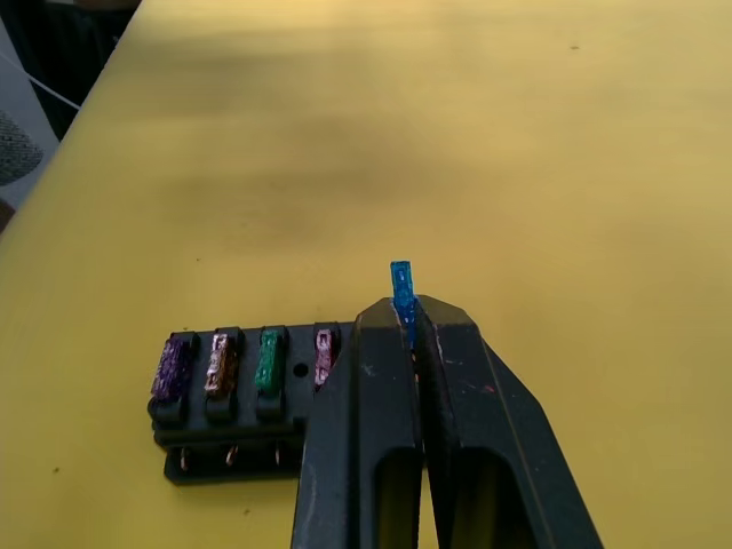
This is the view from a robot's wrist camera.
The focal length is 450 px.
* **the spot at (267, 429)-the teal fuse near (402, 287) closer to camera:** The teal fuse near (402, 287).
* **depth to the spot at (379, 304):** 89 mm.
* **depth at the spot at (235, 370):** 148 mm.
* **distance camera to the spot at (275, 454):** 145 mm.
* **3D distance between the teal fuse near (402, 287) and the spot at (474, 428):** 45 mm.
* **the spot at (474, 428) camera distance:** 62 mm.
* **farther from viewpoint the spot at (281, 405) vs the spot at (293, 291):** The spot at (293, 291).
